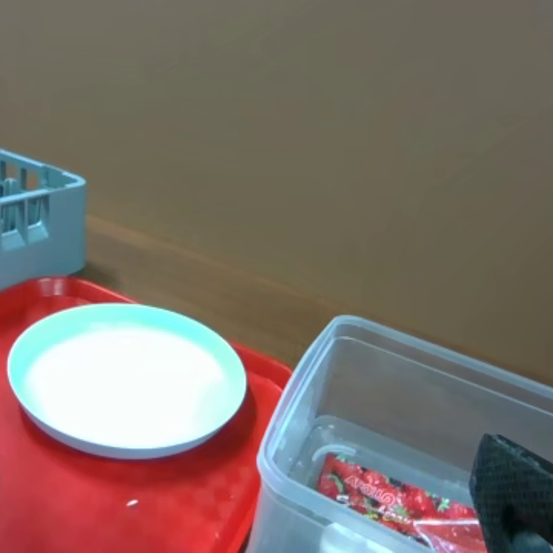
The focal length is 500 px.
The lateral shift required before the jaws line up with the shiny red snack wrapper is 12 centimeters right.
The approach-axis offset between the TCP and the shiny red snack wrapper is 15 centimeters.
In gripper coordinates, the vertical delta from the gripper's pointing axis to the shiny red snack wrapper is 20 centimeters down.
